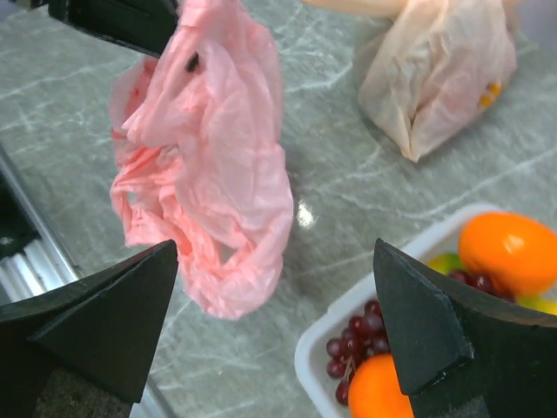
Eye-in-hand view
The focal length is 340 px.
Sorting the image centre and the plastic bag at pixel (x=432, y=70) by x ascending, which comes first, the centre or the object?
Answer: the centre
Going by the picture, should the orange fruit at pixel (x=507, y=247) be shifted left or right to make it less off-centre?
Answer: left
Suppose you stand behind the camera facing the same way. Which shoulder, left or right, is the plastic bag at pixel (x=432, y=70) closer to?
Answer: right
